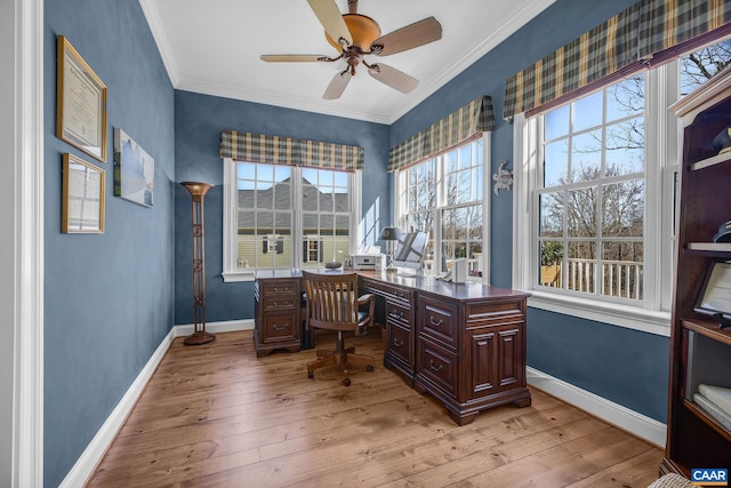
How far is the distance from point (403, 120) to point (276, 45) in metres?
1.98

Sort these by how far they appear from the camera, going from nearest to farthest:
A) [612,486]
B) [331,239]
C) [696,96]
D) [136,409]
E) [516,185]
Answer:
1. [696,96]
2. [612,486]
3. [136,409]
4. [516,185]
5. [331,239]

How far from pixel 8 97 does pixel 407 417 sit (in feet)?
7.87

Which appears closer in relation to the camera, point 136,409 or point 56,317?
point 56,317

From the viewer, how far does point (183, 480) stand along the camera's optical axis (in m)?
1.54

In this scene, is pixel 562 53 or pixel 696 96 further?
pixel 562 53

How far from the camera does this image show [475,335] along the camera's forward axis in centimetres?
205

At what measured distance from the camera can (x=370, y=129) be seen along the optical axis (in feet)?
15.6

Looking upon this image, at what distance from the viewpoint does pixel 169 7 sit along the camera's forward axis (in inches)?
102

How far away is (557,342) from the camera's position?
2.35 meters

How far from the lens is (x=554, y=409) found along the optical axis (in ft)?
7.21

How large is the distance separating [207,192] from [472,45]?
10.9ft

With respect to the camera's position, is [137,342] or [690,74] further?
[137,342]

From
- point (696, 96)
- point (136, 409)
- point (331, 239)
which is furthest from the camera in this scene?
point (331, 239)

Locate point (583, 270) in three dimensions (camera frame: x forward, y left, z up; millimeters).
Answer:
(2340, -1572, -190)

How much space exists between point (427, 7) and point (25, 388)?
3.21 metres

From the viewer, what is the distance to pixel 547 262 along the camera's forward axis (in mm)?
2572

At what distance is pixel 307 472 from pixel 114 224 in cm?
178

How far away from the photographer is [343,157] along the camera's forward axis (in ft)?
14.8

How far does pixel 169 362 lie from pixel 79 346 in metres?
1.72

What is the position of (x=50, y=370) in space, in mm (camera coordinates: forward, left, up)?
(1270, 1233, -497)

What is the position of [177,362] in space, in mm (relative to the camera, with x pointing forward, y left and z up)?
(3027, 1756, -1110)

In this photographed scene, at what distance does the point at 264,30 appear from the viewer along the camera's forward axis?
285cm
